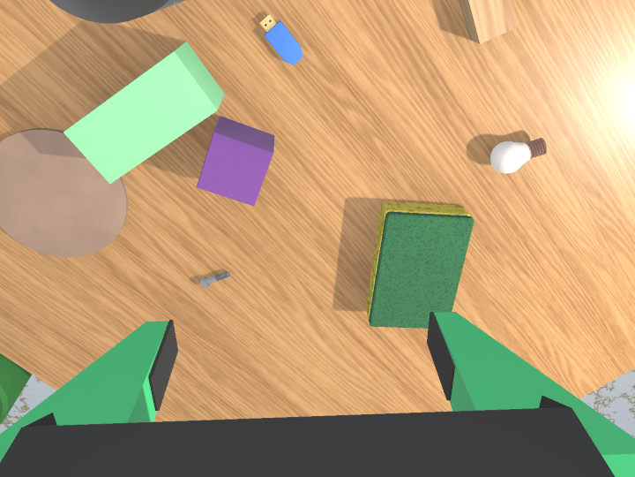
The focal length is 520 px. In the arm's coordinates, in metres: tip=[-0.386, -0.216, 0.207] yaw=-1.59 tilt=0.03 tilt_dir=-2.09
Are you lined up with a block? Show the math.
Block: at (147, 114)
Where the gripper would land: (290, 96)
Gap right in the picture ≈ -0.084 m
Gap up in the picture ≈ 0.001 m
Picture right, in the arm's axes = (cos(yaw), sin(yaw)) = (cos(-1.59), sin(-1.59)) = (-0.019, -1.000)
Picture up, in the arm's axes = (-sin(yaw), cos(yaw)) = (1.000, -0.019)
Move = gap right × picture right + gap up × picture up = -0.084 × (-0.019, -1.000) + 0.001 × (1.000, -0.019) = (0.003, 0.084) m
Target = tip + move = (-0.386, -0.216) + (0.003, 0.084) = (-0.383, -0.132) m
Length of the move = √(0.003² + 0.084²) = 0.084 m
Lined up (within 0.02 m)? 0.084 ≥ 0.02, so no
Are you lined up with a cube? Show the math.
Cube: at (236, 161)
Where the gripper would land: (290, 96)
Gap right in the picture ≈ -0.035 m
Gap up in the picture ≈ -0.031 m
Picture right, in the arm's axes = (cos(yaw), sin(yaw)) = (cos(-1.59), sin(-1.59)) = (-0.019, -1.000)
Picture up, in the arm's axes = (-sin(yaw), cos(yaw)) = (1.000, -0.019)
Move = gap right × picture right + gap up × picture up = -0.035 × (-0.019, -1.000) + (-0.031) × (1.000, -0.019) = (-0.030, 0.036) m
Target = tip + move = (-0.386, -0.216) + (-0.030, 0.036) = (-0.416, -0.180) m
Length of the move = √((-0.030)² + 0.036²) = 0.047 m
Lined up (within 0.02 m)? 0.047 ≥ 0.02, so no
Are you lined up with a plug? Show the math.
Plug: at (281, 40)
Where the gripper would land: (290, 96)
Gap right in the picture ≈ -0.005 m
Gap up in the picture ≈ 0.035 m
Picture right, in the arm's axes = (cos(yaw), sin(yaw)) = (cos(-1.59), sin(-1.59)) = (-0.019, -1.000)
Picture up, in the arm's axes = (-sin(yaw), cos(yaw)) = (1.000, -0.019)
Move = gap right × picture right + gap up × picture up = -0.005 × (-0.019, -1.000) + 0.035 × (1.000, -0.019) = (0.035, 0.004) m
Target = tip + move = (-0.386, -0.216) + (0.035, 0.004) = (-0.351, -0.212) m
Length of the move = √(0.035² + 0.004²) = 0.035 m
Lined up (within 0.02 m)? 0.035 ≥ 0.02, so no
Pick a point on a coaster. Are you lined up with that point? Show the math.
Coaster: at (56, 195)
Where the gripper would land: (290, 96)
Gap right in the picture ≈ -0.166 m
Gap up in the picture ≈ -0.063 m
Picture right, in the arm's axes = (cos(yaw), sin(yaw)) = (cos(-1.59), sin(-1.59)) = (-0.019, -1.000)
Picture up, in the arm's axes = (-sin(yaw), cos(yaw)) = (1.000, -0.019)
Move = gap right × picture right + gap up × picture up = -0.166 × (-0.019, -1.000) + (-0.063) × (1.000, -0.019) = (-0.060, 0.167) m
Target = tip + move = (-0.386, -0.216) + (-0.060, 0.167) = (-0.446, -0.049) m
Length of the move = √((-0.060)² + 0.167²) = 0.177 m
Lined up (within 0.02 m)? 0.177 ≥ 0.02, so no
